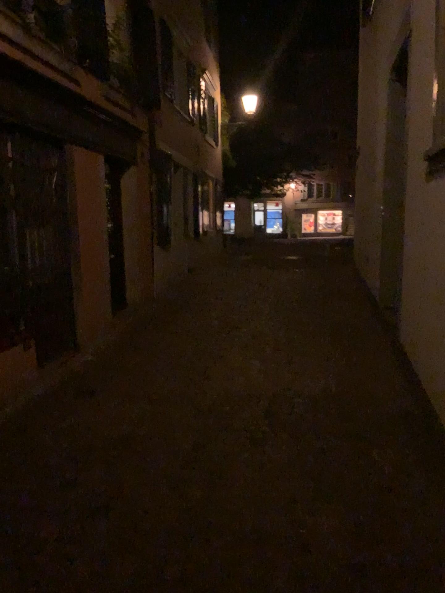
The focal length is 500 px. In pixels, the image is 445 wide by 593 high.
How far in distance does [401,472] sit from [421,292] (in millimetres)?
1513

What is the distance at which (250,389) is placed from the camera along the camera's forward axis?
4215 millimetres

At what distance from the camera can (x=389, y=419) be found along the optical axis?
3.53m

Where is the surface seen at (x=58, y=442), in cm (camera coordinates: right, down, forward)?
(-110, 103, 335)

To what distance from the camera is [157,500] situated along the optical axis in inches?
107

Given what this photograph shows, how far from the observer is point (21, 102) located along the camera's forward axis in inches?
158

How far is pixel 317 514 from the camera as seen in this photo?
2.52 m

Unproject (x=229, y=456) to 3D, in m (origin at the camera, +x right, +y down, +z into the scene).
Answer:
(0.05, 1.05, 3.15)

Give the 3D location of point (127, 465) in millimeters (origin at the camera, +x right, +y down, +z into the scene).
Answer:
(-580, 1083, 3072)

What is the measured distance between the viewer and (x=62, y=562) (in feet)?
7.43

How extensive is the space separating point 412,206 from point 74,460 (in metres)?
3.23

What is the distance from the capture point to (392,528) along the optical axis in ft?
7.82

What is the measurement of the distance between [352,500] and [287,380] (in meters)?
1.79

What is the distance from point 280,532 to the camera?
2.40 metres

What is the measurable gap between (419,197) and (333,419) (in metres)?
1.87

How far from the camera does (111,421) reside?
366 cm

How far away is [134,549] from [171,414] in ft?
4.78
